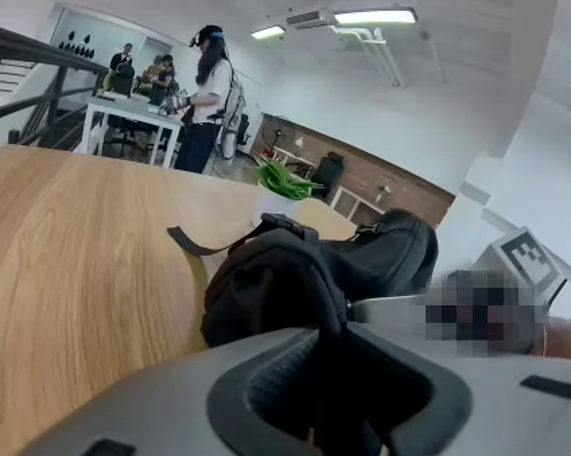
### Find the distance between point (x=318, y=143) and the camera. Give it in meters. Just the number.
3.953

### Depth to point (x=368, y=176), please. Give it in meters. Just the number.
3.207

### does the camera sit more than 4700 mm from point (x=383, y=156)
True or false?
False.

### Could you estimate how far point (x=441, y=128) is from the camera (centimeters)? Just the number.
225.8

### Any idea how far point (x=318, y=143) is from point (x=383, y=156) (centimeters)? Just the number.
147.1

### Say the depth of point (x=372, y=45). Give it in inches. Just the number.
80.8

